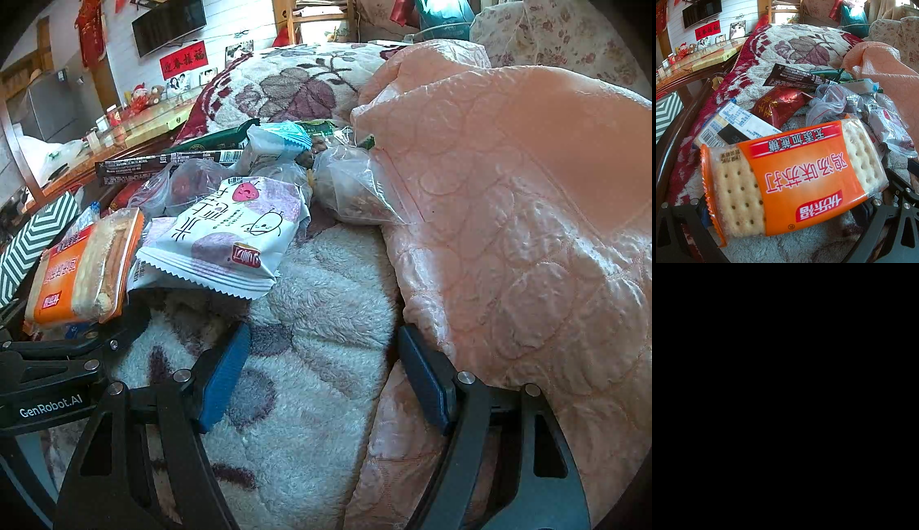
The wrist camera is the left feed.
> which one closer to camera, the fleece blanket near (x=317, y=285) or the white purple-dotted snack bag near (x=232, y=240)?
the white purple-dotted snack bag
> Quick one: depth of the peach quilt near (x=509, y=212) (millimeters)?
roughly 88 millimeters
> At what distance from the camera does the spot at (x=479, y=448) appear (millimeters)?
roughly 42 millimeters
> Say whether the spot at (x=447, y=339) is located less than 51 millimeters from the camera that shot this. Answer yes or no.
no
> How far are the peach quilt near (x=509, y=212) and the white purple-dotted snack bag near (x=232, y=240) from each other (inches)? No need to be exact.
roughly 5 inches
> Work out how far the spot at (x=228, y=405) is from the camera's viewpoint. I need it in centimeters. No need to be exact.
roughly 9 centimeters
